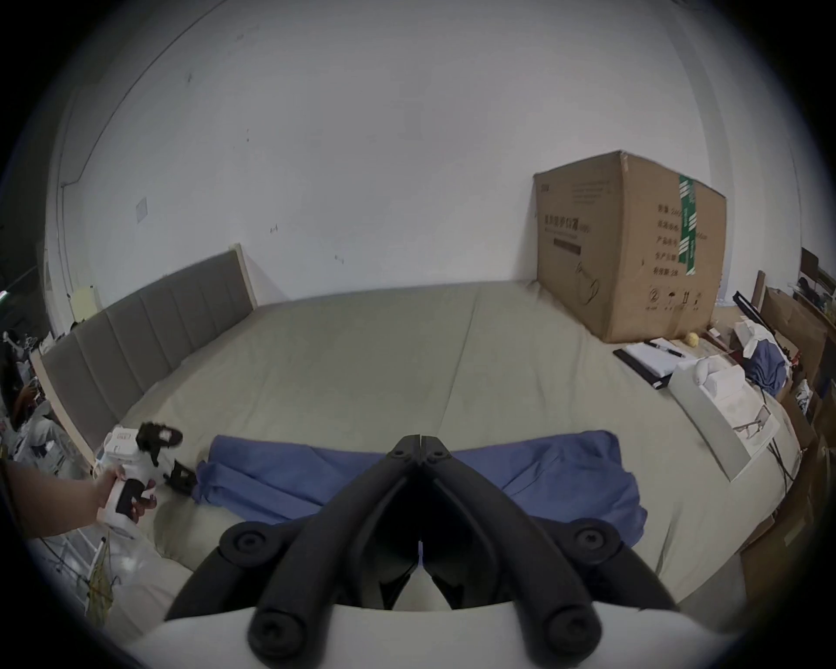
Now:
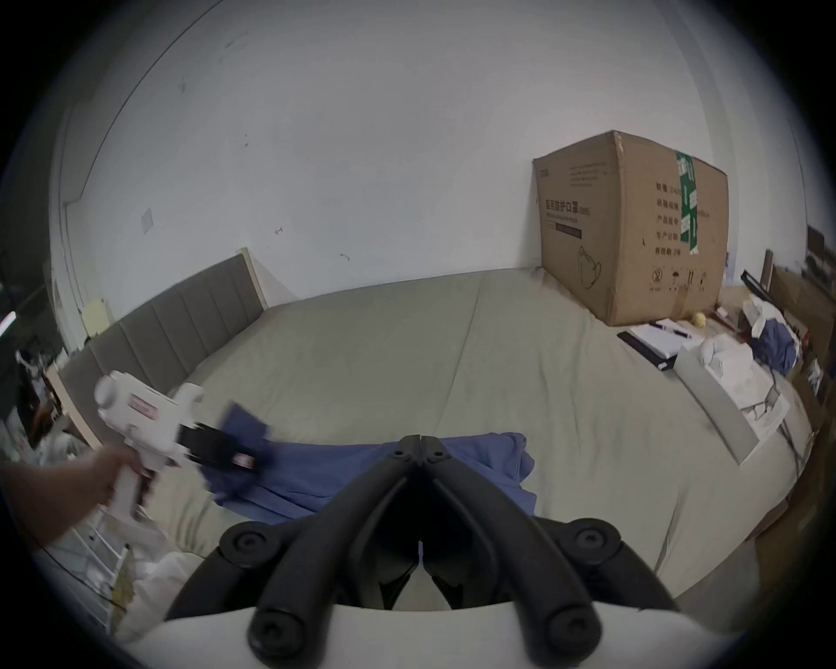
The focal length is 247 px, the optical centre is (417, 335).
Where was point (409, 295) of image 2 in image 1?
[404, 302]
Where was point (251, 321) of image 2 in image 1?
[239, 318]
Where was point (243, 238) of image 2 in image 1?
[236, 233]
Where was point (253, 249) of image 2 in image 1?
[246, 246]
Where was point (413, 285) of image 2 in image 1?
[407, 293]
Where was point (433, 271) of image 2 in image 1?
[427, 279]
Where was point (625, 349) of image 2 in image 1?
[621, 366]
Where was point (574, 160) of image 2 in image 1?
[577, 178]
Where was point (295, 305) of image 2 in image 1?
[286, 305]
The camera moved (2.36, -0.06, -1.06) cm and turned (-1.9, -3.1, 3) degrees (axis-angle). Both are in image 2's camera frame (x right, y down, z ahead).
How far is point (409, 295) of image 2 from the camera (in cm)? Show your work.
Match in image 1: (404, 302)
Lens distortion: small
Without the rotation = (404, 302) rotated by (1.9, 3.1, -3) degrees = (415, 294)
Parallax in x = 415 - 409 = 6 px, too small to triangulate
Depth by eye ≈ 94.8 cm
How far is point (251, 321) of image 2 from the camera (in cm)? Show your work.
Match in image 1: (239, 318)
Lens distortion: too large to triangulate
Depth by eye ≈ 114.7 cm
